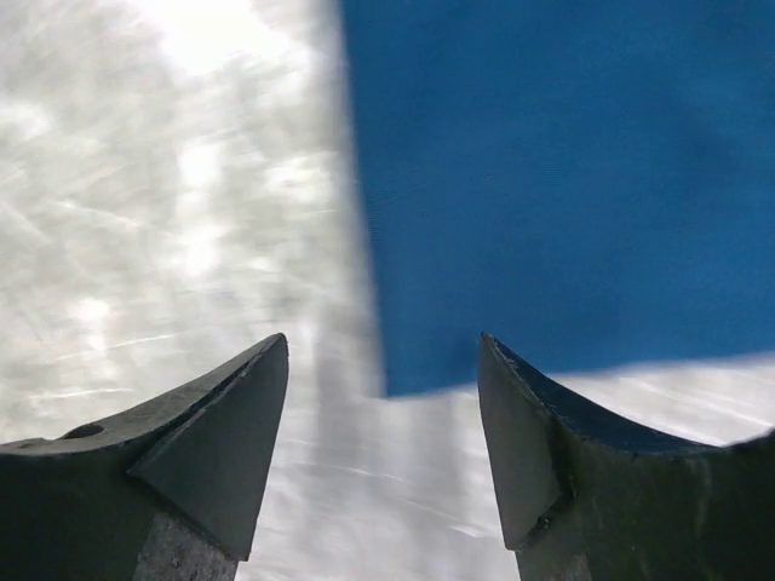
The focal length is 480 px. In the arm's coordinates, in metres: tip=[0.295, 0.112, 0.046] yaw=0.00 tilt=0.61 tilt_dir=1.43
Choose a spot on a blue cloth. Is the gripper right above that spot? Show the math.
Blue cloth: pixel (566, 157)
Going straight down, the gripper lands at: (376, 315)
Offset right in the image ≈ 0.066 m
Offset up in the image ≈ 0.057 m
Image right, in the arm's axes = (cos(yaw), sin(yaw)) = (cos(0.00), sin(0.00)) = (1.000, 0.000)
Image up, in the arm's axes = (-sin(yaw), cos(yaw)) = (0.000, 1.000)
Move = offset right × image right + offset up × image up = 0.066 × (1.000, 0.000) + 0.057 × (0.000, 1.000) = (0.066, 0.057) m
Target = tip + move = (0.295, 0.112) + (0.066, 0.057) = (0.361, 0.169) m
Distance to move = √(0.066² + 0.057²) = 0.087 m
Lined up (within 0.02 m)? 0.087 ≥ 0.02, so no
